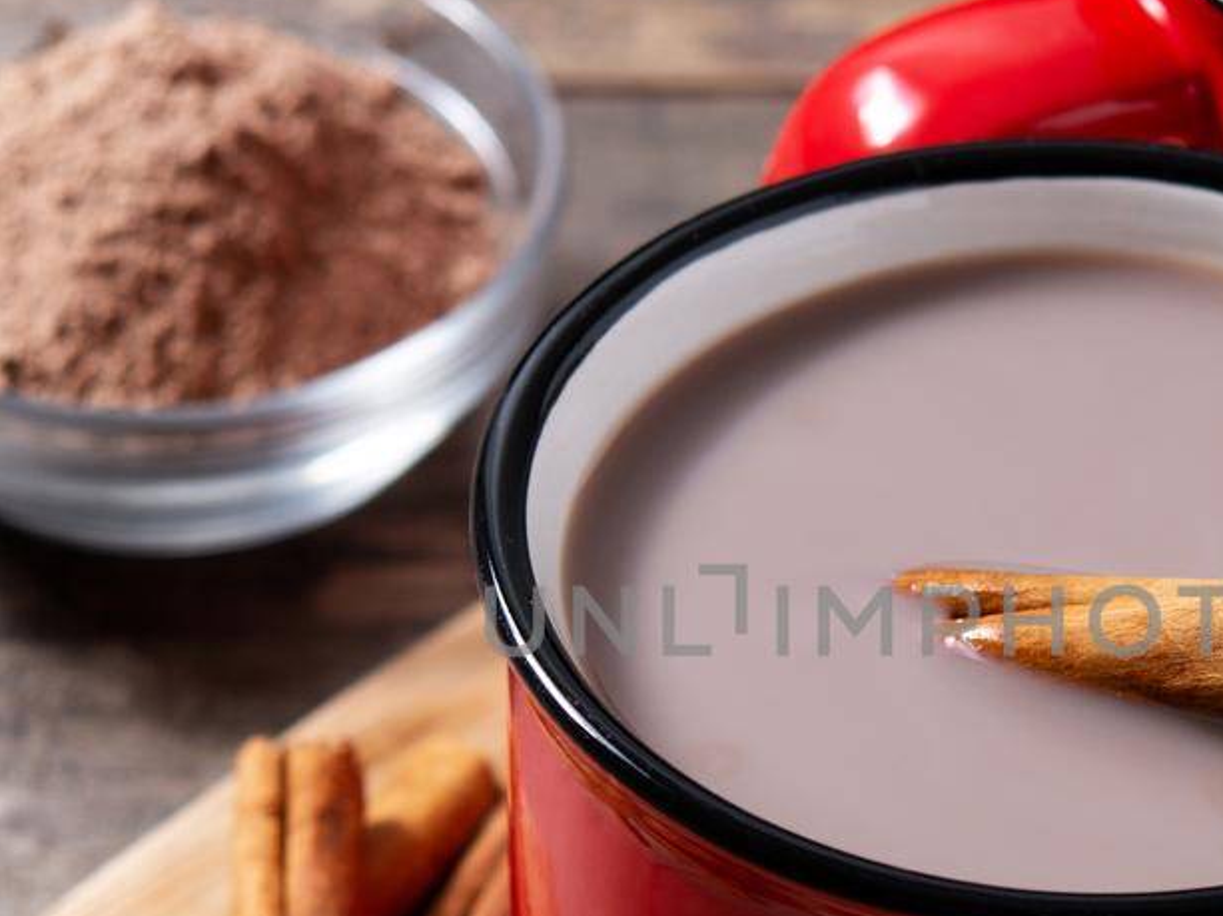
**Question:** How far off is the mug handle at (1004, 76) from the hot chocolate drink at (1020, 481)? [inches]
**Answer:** 1.9

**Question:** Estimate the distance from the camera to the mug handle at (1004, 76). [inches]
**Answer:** 17.7

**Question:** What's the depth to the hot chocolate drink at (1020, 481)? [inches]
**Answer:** 16.4

